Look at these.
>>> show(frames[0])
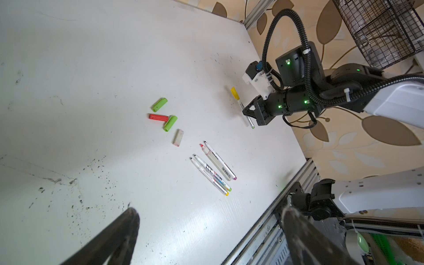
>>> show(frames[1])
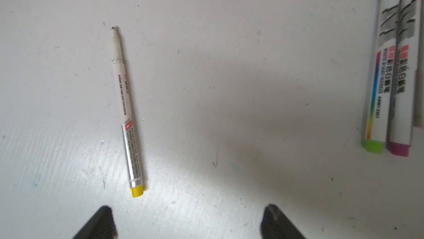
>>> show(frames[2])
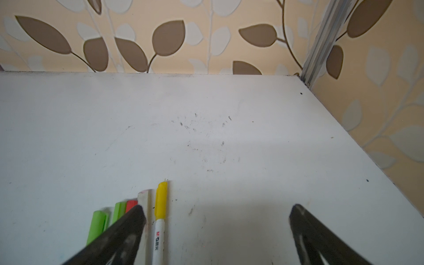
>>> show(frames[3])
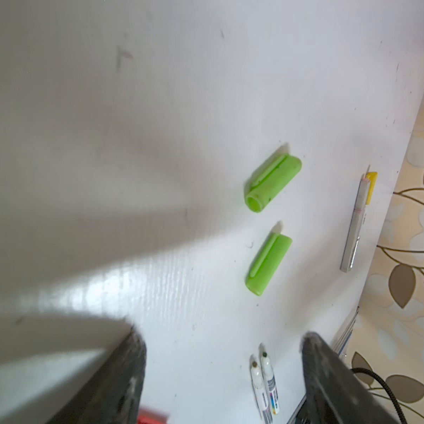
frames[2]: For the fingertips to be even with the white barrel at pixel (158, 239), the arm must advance 3.2 centimeters.
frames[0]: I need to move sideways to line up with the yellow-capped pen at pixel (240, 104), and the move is 10.0 centimeters right.
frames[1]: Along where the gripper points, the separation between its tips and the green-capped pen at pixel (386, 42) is 9.5 centimeters.
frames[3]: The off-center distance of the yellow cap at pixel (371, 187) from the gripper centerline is 19.2 centimeters right.
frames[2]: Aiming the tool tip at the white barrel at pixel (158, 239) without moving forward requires 6.1 centimeters left and 8.2 centimeters down.
